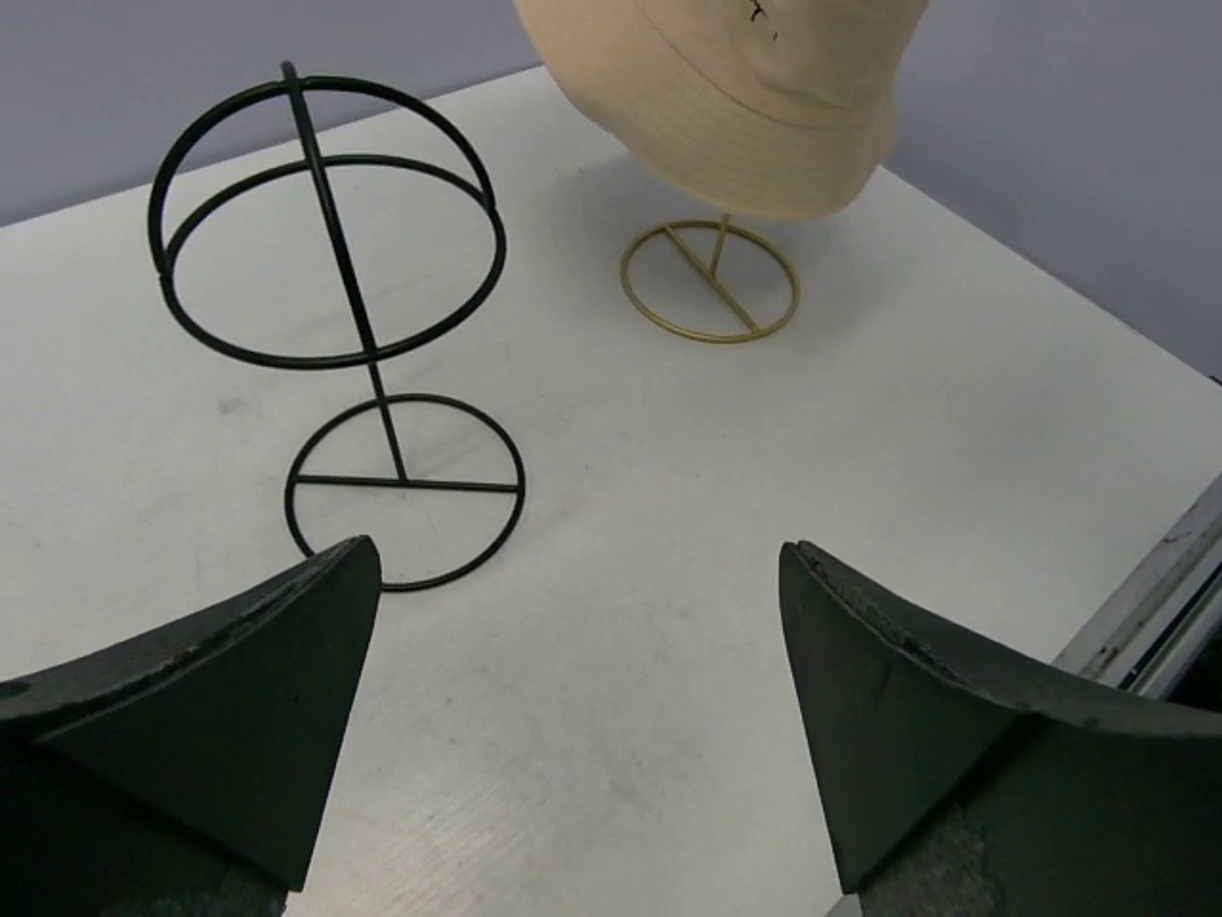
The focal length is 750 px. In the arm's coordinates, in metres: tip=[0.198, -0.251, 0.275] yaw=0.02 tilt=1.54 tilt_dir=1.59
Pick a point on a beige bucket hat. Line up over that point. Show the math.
Beige bucket hat: pixel (757, 104)
Where the gripper would land: (543, 837)
Gap right in the picture ~ 0.082 m
Gap up in the picture ~ 0.312 m
Picture right, in the arm's axes = (cos(yaw), sin(yaw)) = (cos(0.02), sin(0.02)) = (1.000, 0.020)
Picture up, in the arm's axes = (-sin(yaw), cos(yaw)) = (-0.020, 1.000)
Move = gap right * picture right + gap up * picture up = 0.082 * (1.000, 0.020) + 0.312 * (-0.020, 1.000) = (0.076, 0.314) m
Target = tip + move = (0.198, -0.251) + (0.076, 0.314) = (0.274, 0.063) m
Distance to move = sqrt(0.076**2 + 0.314**2) = 0.323 m
Lined up to begin with (within 0.02 m)? 0.323 >= 0.02, so no
